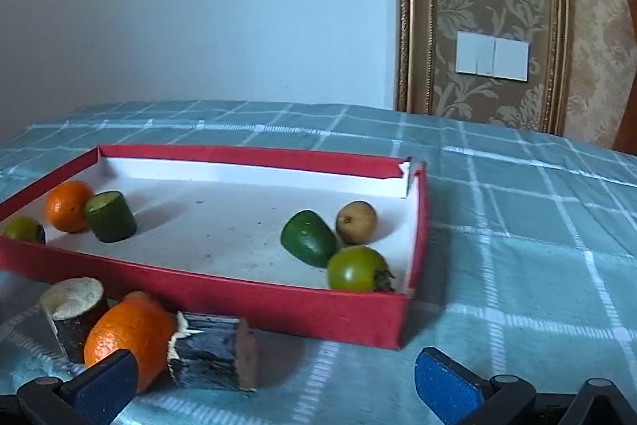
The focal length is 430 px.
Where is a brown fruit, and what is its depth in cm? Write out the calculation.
Pixel: (356, 221)
Opposite edges: (335, 222), (376, 222)
Size in the image = 376 - 335 = 41 px
True size ≈ 2.8 cm
Distance = focal length * true size / size in the image = 430 * 2.8 / 41 = 29.4 cm
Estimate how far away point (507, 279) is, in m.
0.26
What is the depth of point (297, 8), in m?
0.83
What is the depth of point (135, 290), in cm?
23.1
